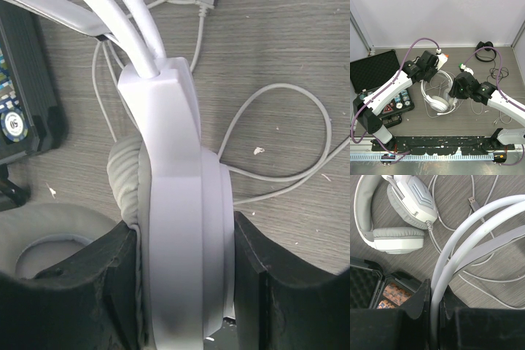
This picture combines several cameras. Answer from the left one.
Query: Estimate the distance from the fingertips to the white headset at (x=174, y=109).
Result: Approximately 6.3 centimetres
